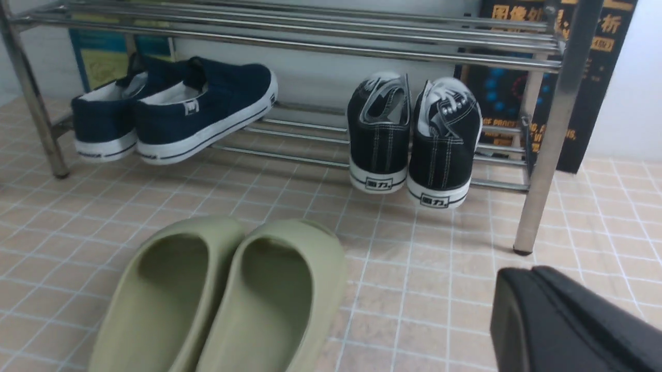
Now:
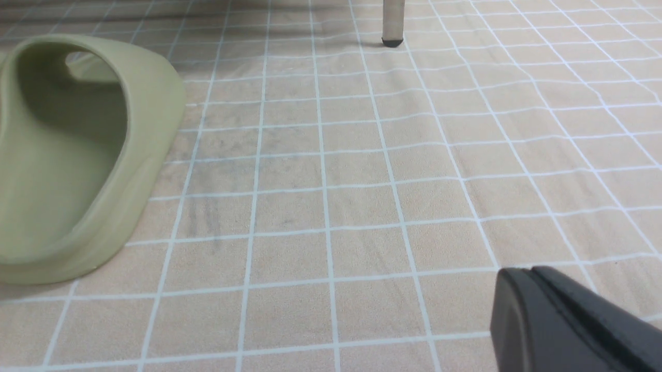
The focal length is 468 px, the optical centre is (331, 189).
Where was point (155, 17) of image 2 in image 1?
[327, 182]
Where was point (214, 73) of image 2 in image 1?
[369, 252]
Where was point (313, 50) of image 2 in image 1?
[451, 244]
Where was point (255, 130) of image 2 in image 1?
[395, 321]
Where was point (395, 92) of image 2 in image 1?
hidden
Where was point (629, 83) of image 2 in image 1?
out of view
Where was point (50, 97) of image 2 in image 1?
[256, 268]
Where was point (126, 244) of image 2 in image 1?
out of view
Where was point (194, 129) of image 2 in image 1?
[349, 308]
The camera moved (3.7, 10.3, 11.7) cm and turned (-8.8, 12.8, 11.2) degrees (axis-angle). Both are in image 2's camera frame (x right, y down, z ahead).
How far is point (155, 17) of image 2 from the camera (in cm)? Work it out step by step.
In image 1: (327, 182)
Lens distortion: small
With the camera's turn undone = (327, 182) rotated by (8.8, -12.8, -11.2) degrees = (212, 120)
Parallax in y = 120 - 17 = 103 px
Pixels from centre = 120 - 189 = -69 px
Depth = (focal length * move down - pixels from centre * move ahead) / parallax = (468 * 10.3 - (-69) * 11.7) / 103 = (4820.4 - (-807.3)) / 103 = 5627.7 / 103 = 54.6 cm
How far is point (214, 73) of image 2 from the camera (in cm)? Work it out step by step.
In image 1: (369, 252)
Lens distortion: small
With the camera's turn undone = (369, 252) rotated by (8.8, -12.8, -11.2) degrees = (269, 182)
Parallax in y = 182 - 73 = 109 px
Pixels from centre = 182 - 189 = -7 px
Depth = (focal length * move down - pixels from centre * move ahead) / parallax = (468 * 10.3 - (-7) * 11.7) / 109 = (4820.4 - (-81.9)) / 109 = 4902.3 / 109 = 45.0 cm
